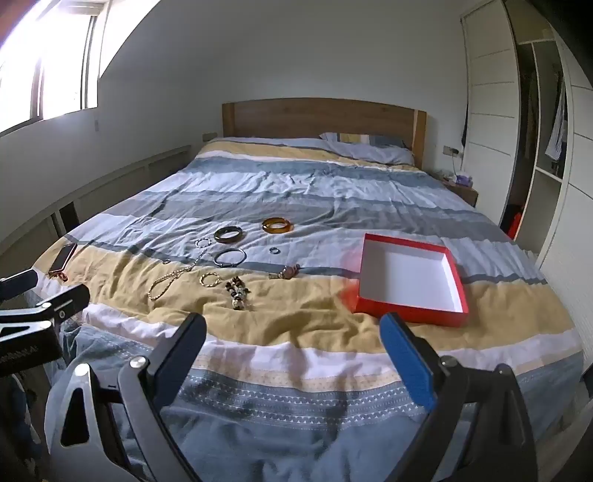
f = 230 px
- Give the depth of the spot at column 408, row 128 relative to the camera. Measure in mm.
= 1618
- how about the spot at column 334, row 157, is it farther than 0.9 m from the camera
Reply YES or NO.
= YES
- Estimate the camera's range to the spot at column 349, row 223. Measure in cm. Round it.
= 63
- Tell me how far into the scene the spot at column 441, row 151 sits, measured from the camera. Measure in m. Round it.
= 1.68
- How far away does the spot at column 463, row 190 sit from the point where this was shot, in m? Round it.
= 1.50
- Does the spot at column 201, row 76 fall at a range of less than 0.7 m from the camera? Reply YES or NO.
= NO
